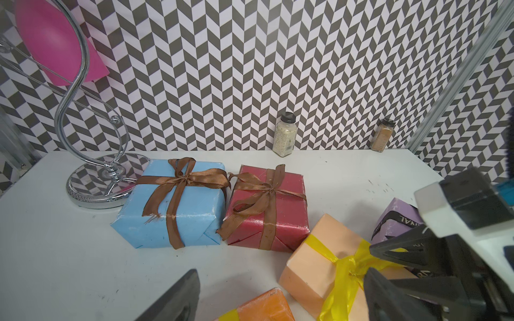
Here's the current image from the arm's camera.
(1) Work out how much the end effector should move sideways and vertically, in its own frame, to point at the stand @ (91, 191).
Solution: left 34.2 centimeters, then down 10.5 centimeters
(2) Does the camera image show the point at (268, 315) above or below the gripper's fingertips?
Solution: below
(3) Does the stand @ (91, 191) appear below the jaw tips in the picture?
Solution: no
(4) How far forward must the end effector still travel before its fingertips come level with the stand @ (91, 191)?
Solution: 22.8 centimeters
